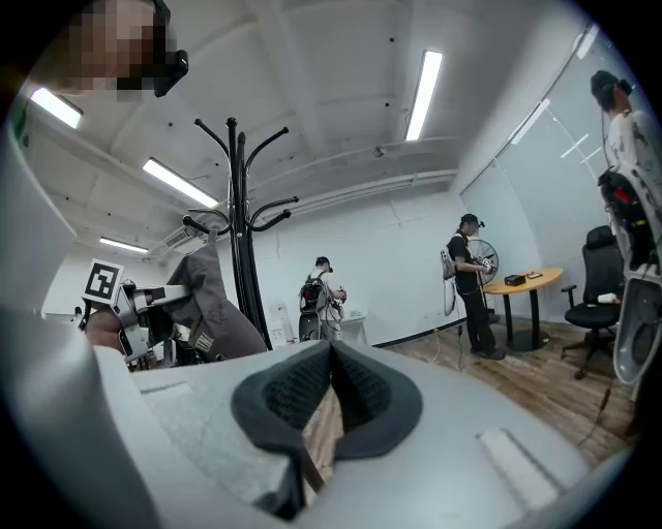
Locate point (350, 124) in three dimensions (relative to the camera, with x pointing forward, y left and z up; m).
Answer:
(2.283, -0.325, 2.537)

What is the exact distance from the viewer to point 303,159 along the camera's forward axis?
2910 mm

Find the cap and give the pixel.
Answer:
(202,301)

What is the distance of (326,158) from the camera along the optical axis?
2.099 m

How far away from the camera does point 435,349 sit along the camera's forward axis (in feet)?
6.091

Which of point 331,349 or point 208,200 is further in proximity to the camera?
point 208,200

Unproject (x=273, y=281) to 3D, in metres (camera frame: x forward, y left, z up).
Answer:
(3.133, 1.228, -0.387)

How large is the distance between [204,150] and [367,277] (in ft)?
12.179

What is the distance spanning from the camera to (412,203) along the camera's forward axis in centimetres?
293.8

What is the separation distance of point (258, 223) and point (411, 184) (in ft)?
10.215

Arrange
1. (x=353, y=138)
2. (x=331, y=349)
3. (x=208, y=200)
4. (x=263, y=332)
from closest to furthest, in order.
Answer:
(x=331, y=349)
(x=263, y=332)
(x=208, y=200)
(x=353, y=138)

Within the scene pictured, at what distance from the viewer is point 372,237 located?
116.38 inches

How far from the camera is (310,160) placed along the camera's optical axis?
2982 mm

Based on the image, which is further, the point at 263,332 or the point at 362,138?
the point at 362,138

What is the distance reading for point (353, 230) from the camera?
9.966 ft

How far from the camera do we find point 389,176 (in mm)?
2840

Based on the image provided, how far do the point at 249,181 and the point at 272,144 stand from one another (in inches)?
38.63

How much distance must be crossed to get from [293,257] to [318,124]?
101.33 inches
